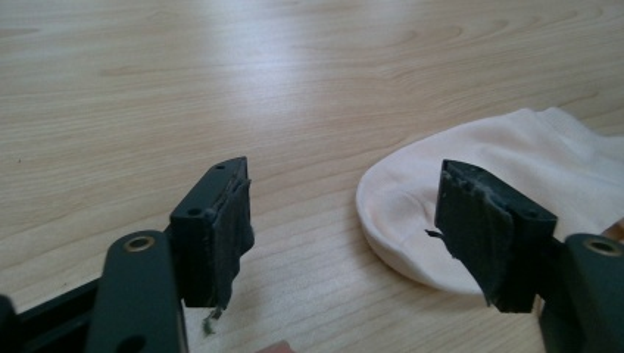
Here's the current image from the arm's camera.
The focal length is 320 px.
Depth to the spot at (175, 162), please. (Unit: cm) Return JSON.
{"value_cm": 15.0}
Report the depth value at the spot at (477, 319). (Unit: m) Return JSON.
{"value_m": 0.122}
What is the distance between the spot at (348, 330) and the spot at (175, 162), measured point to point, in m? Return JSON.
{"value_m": 0.105}
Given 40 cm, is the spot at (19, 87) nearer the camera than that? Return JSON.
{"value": true}
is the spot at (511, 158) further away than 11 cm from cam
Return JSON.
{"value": true}
